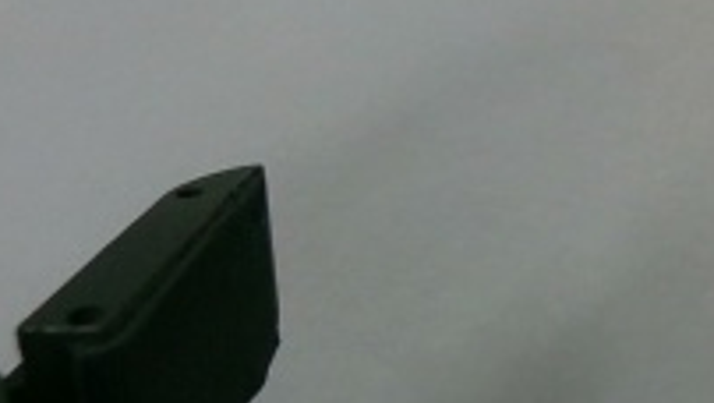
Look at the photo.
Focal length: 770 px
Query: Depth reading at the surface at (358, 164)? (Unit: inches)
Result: 7.3 in
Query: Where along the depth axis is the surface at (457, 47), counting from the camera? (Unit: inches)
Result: 7.6 in
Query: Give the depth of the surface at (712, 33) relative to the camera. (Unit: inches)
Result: 7.0 in
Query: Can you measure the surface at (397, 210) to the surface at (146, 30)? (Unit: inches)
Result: 3.7 in
